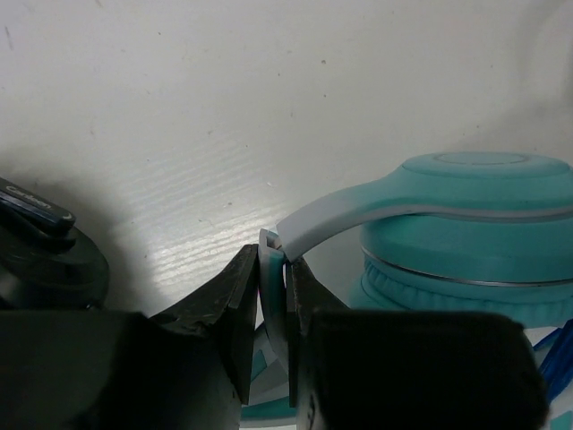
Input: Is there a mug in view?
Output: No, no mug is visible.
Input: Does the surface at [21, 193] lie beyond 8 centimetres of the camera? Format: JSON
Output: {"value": true}
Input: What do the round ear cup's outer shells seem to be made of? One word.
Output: Plastic
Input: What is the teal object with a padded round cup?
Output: It is a pair of headphones.
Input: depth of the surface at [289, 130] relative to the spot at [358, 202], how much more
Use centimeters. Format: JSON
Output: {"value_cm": 10.9}
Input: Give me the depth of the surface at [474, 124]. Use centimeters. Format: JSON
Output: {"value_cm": 22.7}
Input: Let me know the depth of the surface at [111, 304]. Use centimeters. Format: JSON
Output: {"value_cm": 22.5}
